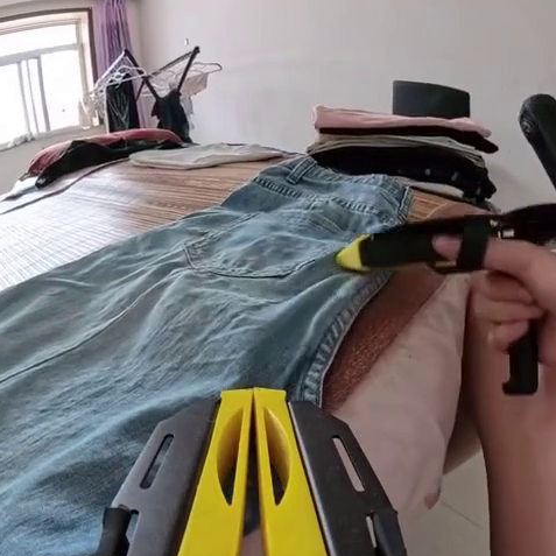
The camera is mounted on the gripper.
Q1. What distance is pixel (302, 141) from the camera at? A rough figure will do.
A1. 3198 mm

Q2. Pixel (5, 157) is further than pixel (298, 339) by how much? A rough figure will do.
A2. 3188 mm

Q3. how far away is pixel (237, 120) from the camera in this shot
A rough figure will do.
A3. 3614 mm

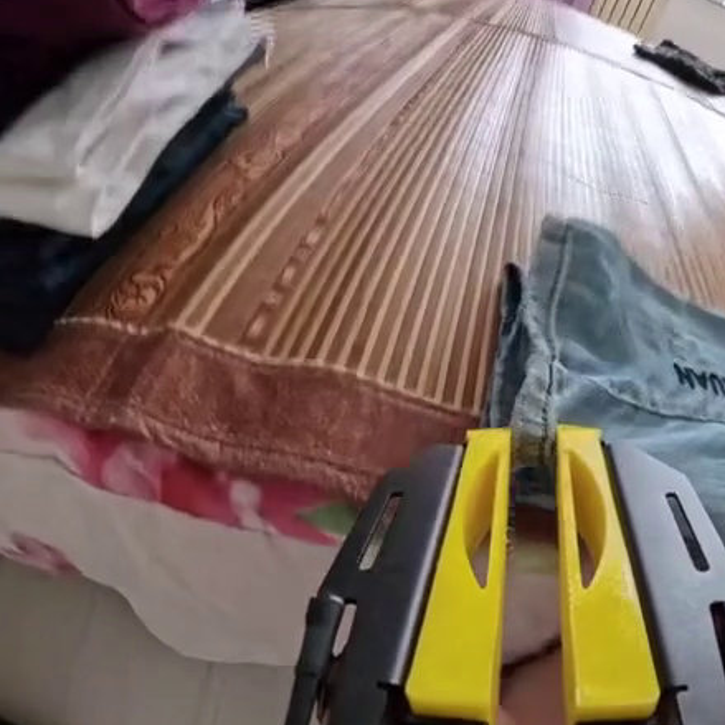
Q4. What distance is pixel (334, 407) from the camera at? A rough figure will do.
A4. 301 mm

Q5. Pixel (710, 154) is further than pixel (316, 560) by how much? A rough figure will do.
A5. 480 mm

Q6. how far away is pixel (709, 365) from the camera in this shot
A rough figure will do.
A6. 342 mm

